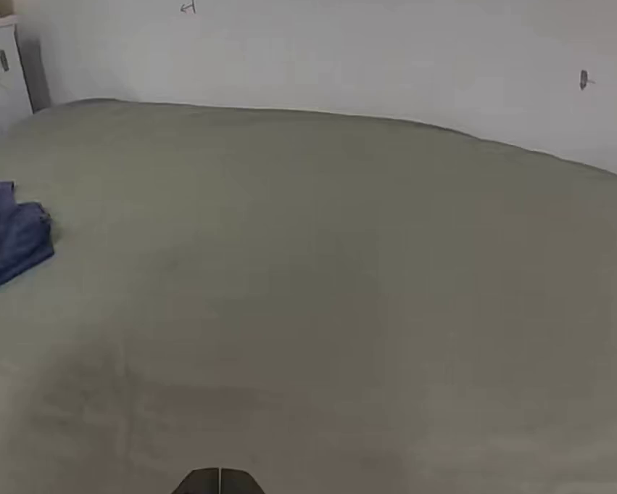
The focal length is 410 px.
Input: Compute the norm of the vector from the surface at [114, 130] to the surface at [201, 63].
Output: around 13.4 inches
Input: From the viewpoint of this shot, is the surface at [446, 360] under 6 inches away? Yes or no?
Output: no
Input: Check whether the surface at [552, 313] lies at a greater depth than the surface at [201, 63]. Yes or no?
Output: no
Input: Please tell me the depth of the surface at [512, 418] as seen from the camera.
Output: around 10.7 inches
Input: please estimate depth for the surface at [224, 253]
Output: around 17.0 inches
